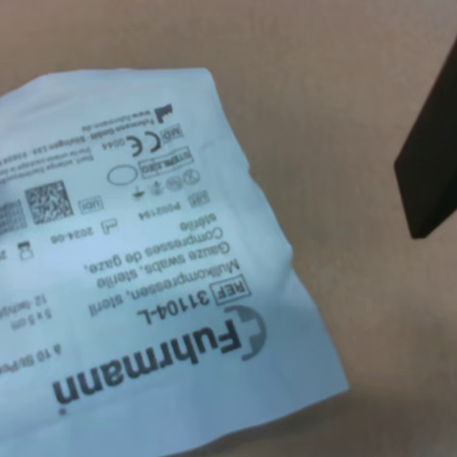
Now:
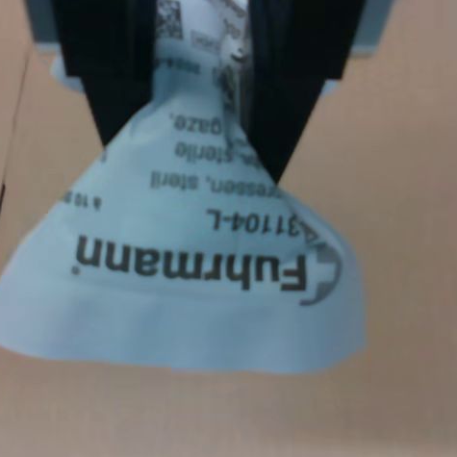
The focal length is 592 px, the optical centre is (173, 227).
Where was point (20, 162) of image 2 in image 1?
out of view
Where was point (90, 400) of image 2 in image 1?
out of view
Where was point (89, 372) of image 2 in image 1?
out of view
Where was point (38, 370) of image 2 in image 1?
out of view
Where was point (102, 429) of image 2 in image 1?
out of view
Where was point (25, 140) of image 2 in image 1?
out of view
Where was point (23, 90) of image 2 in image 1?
out of view
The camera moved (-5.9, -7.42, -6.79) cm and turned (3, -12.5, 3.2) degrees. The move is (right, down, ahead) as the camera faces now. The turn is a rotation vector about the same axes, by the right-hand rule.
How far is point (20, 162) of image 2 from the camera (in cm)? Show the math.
Match in image 1: out of view, so can't triangulate
Estimated depth ≈ 31.2 cm
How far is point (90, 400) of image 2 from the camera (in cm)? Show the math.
Match in image 1: out of view, so can't triangulate
Estimated depth ≈ 25.0 cm
